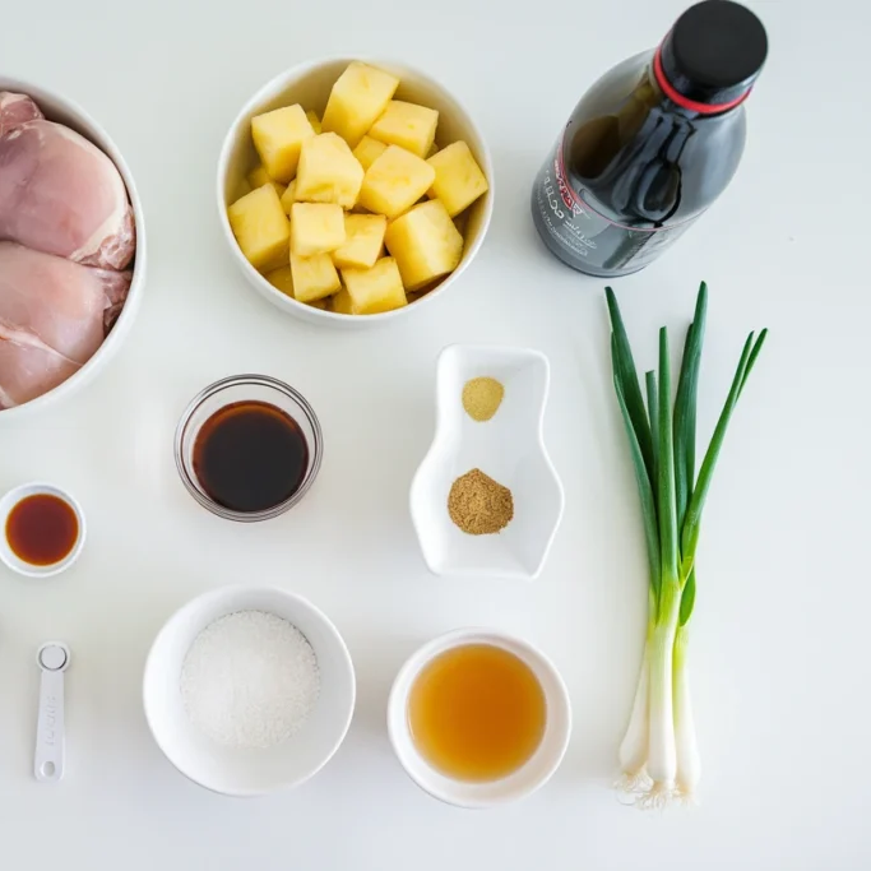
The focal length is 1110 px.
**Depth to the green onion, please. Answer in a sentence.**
In this image, the depth of the green onion is roughly 58.4 cm.

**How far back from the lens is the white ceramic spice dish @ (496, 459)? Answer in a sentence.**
The depth of the white ceramic spice dish @ (496, 459) is 60.6 cm.

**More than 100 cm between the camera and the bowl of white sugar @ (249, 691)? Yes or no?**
no

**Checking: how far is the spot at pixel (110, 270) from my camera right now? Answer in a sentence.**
From the viewpoint of this photo, the spot at pixel (110, 270) is 56.9 cm away.

